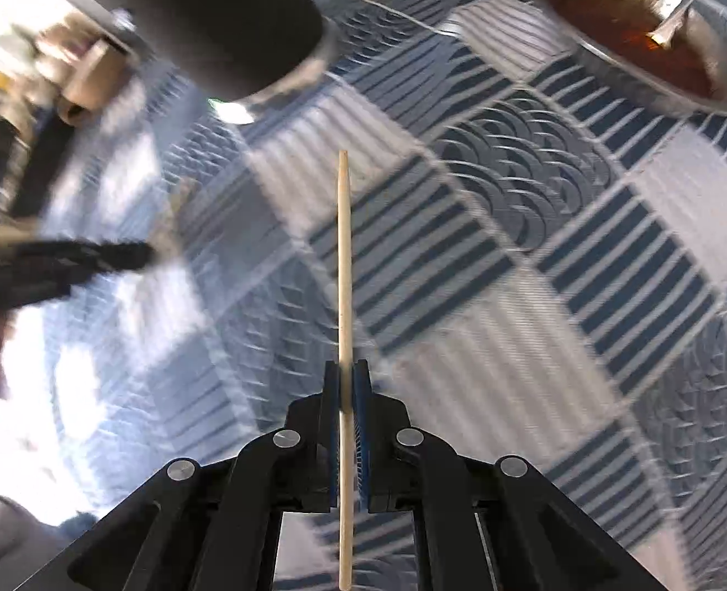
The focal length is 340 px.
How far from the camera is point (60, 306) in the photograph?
0.877ft

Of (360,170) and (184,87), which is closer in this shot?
(360,170)

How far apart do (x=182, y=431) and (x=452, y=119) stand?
0.790 ft

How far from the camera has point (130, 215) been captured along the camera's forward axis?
238 mm

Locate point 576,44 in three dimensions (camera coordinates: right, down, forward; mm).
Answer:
(142, -158, 140)

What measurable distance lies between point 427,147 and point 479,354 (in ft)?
0.343

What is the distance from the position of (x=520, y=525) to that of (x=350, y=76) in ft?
0.772

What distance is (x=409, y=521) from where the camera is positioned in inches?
5.11

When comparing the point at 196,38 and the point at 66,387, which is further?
the point at 66,387

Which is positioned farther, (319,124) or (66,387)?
(66,387)

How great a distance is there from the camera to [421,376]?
0.468ft

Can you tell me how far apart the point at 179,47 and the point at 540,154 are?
20.4cm

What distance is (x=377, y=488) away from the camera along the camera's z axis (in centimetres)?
6.8

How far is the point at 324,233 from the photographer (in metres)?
0.172

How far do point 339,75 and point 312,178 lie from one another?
0.083 meters

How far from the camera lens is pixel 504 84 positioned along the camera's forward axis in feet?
0.502

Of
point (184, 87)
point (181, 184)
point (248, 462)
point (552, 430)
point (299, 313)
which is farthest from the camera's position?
point (184, 87)

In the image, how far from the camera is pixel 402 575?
0.124 meters

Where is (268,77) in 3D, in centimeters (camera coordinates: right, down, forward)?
(-5.9, -14.2, 18.1)

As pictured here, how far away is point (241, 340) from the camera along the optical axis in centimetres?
17.6

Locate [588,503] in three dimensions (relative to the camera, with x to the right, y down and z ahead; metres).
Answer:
(0.102, 0.092, 0.105)

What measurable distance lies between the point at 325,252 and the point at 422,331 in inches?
2.44

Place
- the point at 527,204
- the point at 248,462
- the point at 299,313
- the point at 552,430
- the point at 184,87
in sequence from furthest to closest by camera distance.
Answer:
the point at 184,87
the point at 299,313
the point at 527,204
the point at 552,430
the point at 248,462
